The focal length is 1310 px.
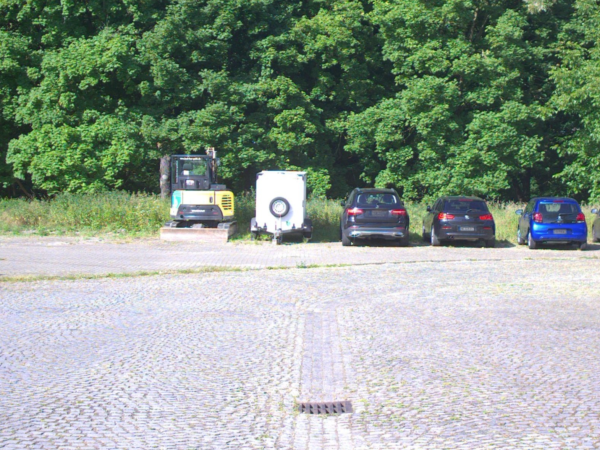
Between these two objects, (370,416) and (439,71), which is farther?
(439,71)

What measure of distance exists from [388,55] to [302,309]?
3457cm

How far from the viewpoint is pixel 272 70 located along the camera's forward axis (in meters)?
49.5

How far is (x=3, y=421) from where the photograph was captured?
28.9 feet

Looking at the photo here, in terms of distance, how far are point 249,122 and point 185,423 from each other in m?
43.5

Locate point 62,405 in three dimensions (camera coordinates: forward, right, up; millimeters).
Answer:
(9816, -1776, -1344)

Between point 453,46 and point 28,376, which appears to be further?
point 453,46

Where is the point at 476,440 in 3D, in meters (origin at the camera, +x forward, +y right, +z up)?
(8.72, 1.18, -1.42)

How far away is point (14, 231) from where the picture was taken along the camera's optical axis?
4112cm

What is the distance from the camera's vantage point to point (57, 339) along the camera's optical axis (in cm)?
1410

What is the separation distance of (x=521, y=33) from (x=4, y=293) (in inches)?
1253

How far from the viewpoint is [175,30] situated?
47708 millimetres

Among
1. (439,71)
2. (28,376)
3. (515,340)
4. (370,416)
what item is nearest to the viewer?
(370,416)

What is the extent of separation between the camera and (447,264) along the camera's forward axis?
29289mm

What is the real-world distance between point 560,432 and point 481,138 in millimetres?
49331

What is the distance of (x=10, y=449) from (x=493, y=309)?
10508 millimetres

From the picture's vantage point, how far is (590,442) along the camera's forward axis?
8.49m

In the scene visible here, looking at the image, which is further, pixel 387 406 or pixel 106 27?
pixel 106 27

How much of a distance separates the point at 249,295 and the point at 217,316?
3.01 meters

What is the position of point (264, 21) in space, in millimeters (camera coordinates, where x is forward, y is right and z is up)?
(49323, -1326, 7611)

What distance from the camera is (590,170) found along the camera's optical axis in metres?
48.4

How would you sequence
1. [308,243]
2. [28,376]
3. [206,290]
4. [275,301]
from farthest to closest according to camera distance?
[308,243] > [206,290] > [275,301] > [28,376]

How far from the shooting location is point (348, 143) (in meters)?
56.9
